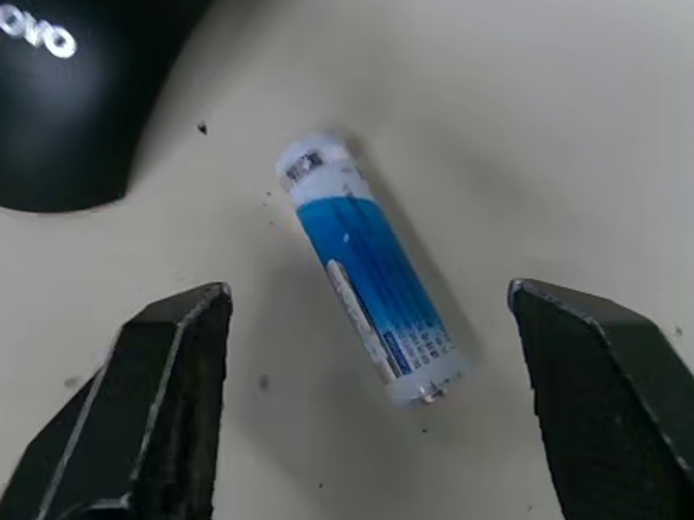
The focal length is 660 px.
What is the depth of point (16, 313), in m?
0.112
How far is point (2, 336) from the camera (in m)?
0.111
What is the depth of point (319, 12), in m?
0.134
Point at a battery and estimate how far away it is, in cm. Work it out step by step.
Location: (377, 284)
Edge pixels: (304, 139), (438, 399)
Apparent span = √((438 - 304)² + (399 - 139)²) = 292 px
Real span ≈ 5.2 cm
Distance from the camera = focal length · real span / apparent span = 660 · 5.2 / 292 = 11.8 cm
